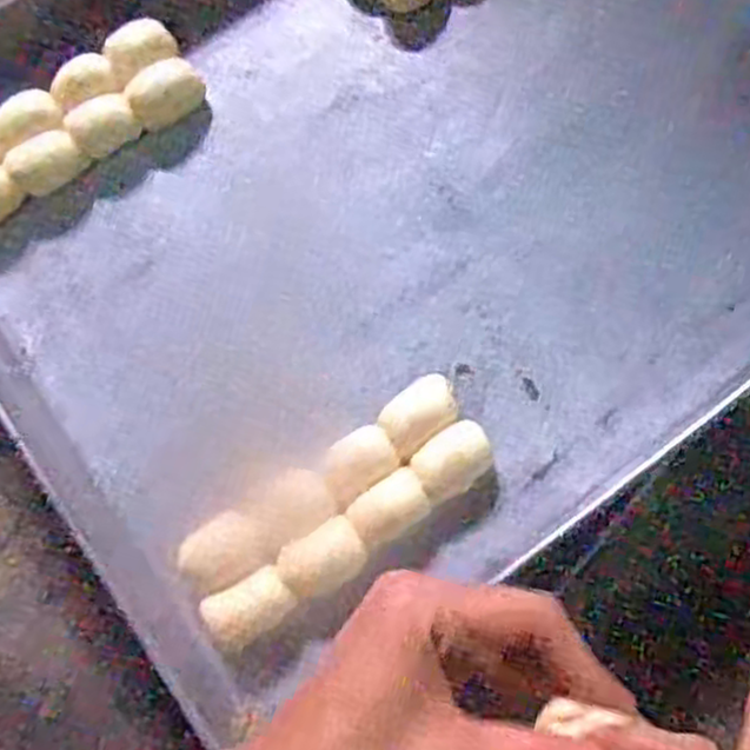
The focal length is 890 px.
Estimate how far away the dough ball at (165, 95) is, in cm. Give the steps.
Edge pixels: (132, 111), (200, 75)
Real size: about 4.4 cm
Apparent size = sqrt((200 - 132)^2 + (111 - 75)^2) = 77 px
Depth = focal length * real size / apparent size = 890 * 4.4 / 77 = 50.9 cm
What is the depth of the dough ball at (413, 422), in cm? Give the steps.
Edge pixels: (387, 438), (452, 386)
Real size: about 4.3 cm
Apparent size = sqrt((452 - 387)^2 + (438 - 386)^2) = 83 px
Depth = focal length * real size / apparent size = 890 * 4.3 / 83 = 46.1 cm
